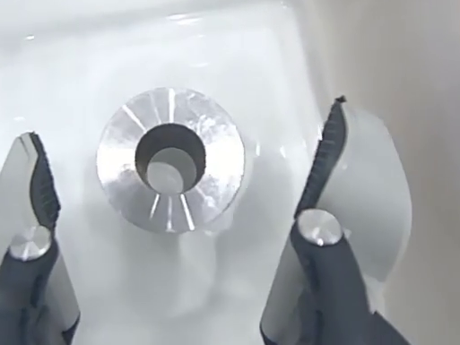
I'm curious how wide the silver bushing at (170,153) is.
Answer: About 0.037m
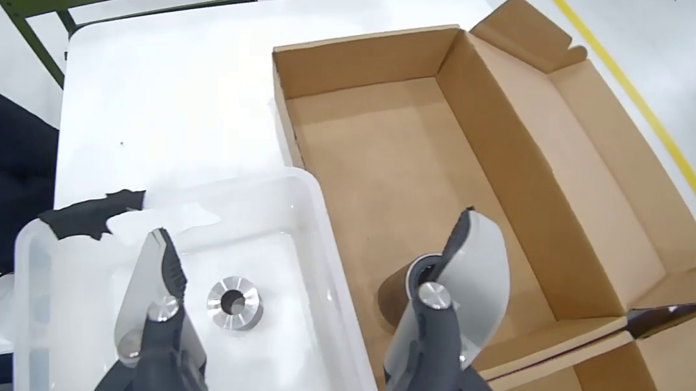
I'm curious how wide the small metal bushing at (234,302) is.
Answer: About 0.040m
